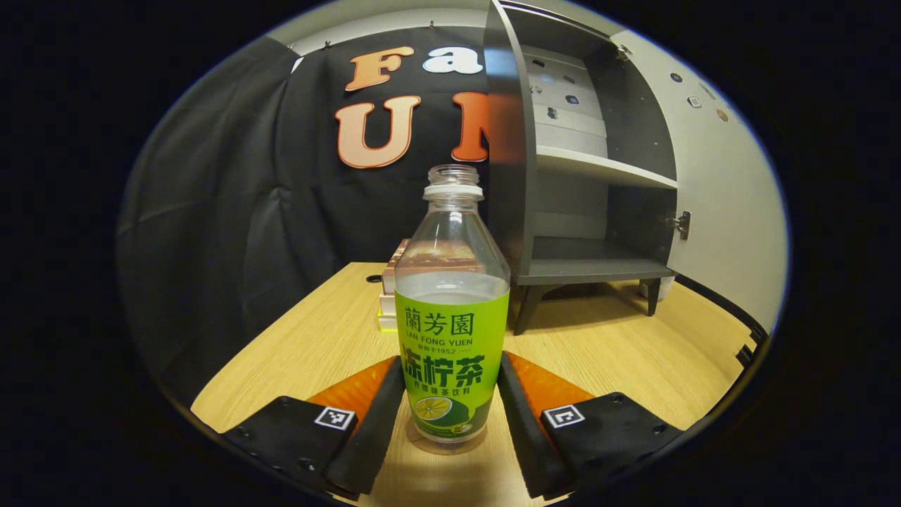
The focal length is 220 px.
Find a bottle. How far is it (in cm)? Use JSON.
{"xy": [452, 270], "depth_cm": 10.1}
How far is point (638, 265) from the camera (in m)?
0.32
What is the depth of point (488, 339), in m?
0.10
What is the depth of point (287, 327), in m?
0.34
